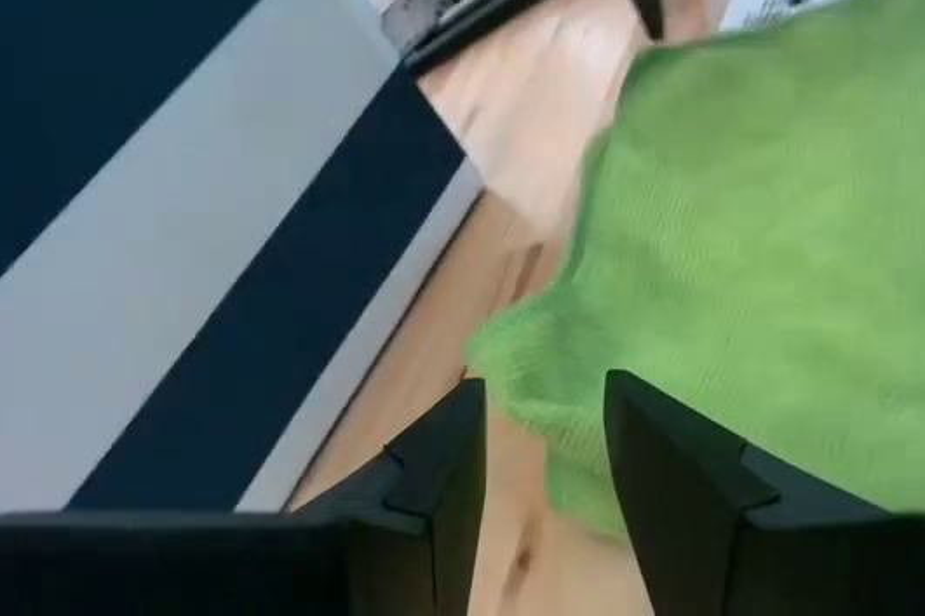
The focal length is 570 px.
I need to move sideways to line up with the green towel near (803, 275), and the move is 84 millimeters right.
From where the picture was taken, the green towel near (803, 275) is about 170 millimeters away.
